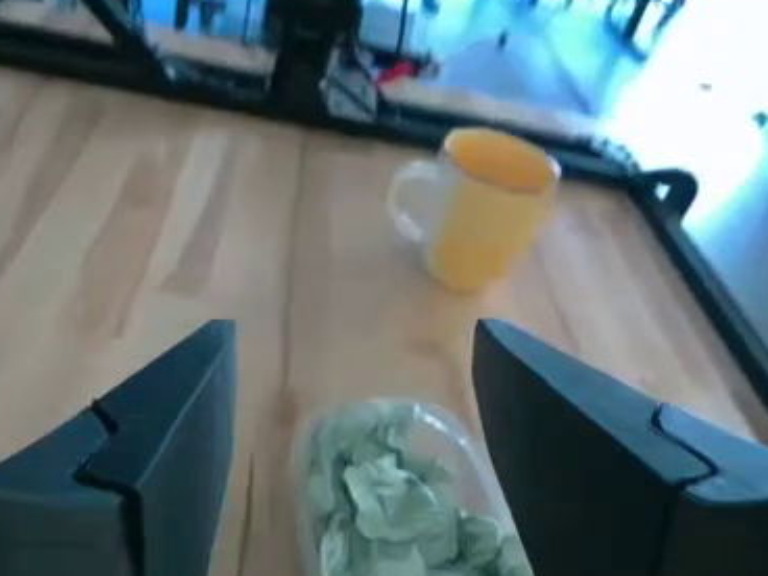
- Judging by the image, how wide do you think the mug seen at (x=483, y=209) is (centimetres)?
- Somewhere near 11.2 centimetres.
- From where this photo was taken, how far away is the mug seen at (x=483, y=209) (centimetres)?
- The mug seen at (x=483, y=209) sits about 46.1 centimetres away.
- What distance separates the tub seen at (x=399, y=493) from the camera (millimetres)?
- The tub seen at (x=399, y=493) sits about 300 millimetres away.
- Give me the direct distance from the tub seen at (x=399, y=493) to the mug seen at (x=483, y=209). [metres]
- Around 0.223 metres.
